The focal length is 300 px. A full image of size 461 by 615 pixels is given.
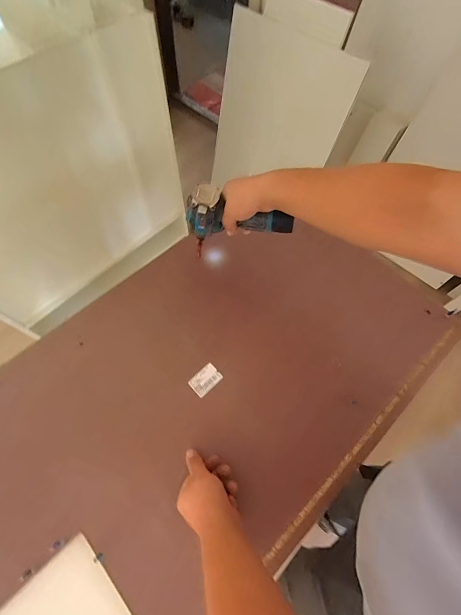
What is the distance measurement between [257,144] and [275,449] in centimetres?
146.4

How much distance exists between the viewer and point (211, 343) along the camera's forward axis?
0.81 metres

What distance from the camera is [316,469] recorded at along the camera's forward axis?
70.4cm

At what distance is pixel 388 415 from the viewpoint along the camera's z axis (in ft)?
1.92

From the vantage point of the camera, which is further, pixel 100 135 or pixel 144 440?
pixel 100 135

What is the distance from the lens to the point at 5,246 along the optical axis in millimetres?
1024

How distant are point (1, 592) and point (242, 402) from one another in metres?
0.53

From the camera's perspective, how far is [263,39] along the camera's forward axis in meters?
1.21

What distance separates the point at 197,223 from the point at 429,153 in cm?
153.0

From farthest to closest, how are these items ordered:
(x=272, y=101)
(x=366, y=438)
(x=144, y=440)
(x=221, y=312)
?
(x=272, y=101) → (x=221, y=312) → (x=144, y=440) → (x=366, y=438)

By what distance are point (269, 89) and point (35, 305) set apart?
1267 millimetres

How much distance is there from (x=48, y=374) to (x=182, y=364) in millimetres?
310

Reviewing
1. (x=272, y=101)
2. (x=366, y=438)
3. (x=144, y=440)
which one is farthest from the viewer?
(x=272, y=101)

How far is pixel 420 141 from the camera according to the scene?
1457mm

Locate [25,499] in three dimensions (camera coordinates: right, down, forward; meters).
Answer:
(-0.371, 0.348, 0.541)

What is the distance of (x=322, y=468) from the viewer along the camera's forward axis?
0.70 m

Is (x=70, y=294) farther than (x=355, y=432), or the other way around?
(x=70, y=294)

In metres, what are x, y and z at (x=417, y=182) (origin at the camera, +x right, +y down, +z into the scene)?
(0.213, -0.143, 0.340)

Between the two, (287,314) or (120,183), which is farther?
(120,183)

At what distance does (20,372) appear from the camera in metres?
0.67

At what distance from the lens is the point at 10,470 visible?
0.57 meters

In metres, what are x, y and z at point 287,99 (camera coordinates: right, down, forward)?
(0.225, -0.817, 1.171)

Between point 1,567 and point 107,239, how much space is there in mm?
1066
